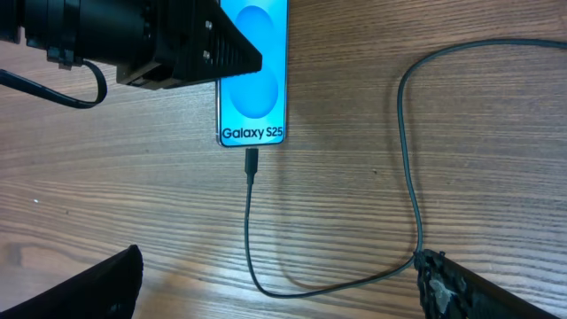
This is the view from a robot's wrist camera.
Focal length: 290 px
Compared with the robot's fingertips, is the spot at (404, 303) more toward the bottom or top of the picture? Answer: Bottom
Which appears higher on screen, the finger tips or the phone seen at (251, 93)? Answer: The phone seen at (251, 93)
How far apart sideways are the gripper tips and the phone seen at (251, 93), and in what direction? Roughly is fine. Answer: 3 centimetres to the left
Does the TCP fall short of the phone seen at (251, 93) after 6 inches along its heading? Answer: Yep
